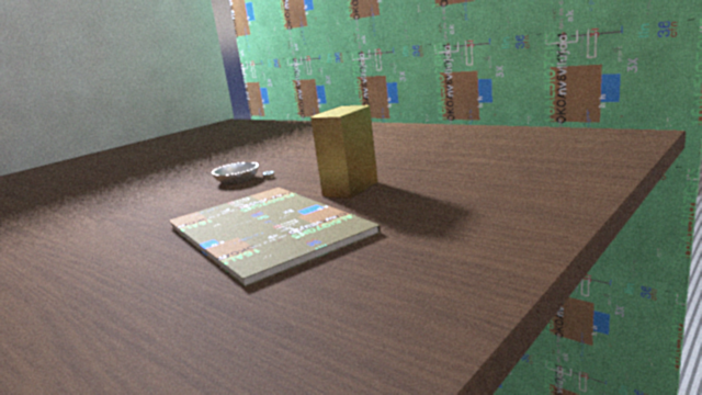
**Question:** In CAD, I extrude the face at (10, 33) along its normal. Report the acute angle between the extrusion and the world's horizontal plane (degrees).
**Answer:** 0 degrees

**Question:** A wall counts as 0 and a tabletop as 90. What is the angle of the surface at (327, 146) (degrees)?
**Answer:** 0 degrees

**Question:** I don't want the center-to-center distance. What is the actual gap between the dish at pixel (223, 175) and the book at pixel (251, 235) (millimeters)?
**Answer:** 96 mm

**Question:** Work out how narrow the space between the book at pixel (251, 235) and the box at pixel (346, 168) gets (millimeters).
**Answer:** 29 mm

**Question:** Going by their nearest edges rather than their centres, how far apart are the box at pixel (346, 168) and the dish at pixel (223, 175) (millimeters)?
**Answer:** 163 mm

